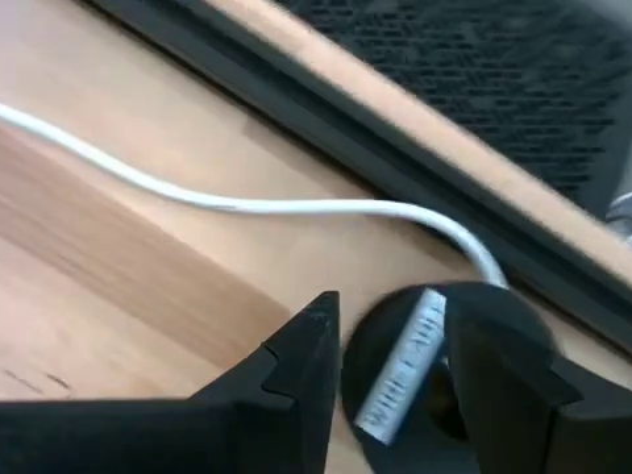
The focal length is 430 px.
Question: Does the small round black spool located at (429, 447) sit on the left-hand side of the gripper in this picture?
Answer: No

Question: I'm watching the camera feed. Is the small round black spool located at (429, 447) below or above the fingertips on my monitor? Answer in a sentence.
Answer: In the photo, the small round black spool located at (429, 447) is below the fingertips.

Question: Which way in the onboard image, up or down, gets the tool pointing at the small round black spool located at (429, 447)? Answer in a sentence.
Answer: Move down in the image.

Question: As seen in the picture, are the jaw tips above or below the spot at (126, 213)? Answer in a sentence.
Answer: In the picture, the jaw tips are below the spot at (126, 213).

